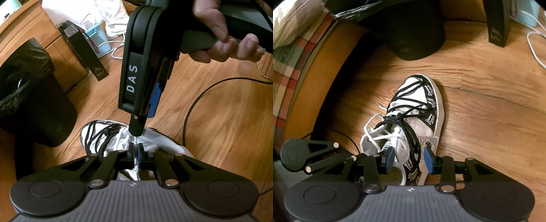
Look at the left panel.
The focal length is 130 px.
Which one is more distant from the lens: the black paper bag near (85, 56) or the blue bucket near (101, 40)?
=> blue bucket
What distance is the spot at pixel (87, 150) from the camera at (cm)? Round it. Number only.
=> 25
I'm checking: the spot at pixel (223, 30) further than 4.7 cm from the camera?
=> Yep.
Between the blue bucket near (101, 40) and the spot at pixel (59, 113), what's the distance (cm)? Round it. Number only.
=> 47
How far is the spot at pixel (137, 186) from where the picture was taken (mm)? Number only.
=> 58
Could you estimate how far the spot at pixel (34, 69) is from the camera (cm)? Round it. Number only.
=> 22
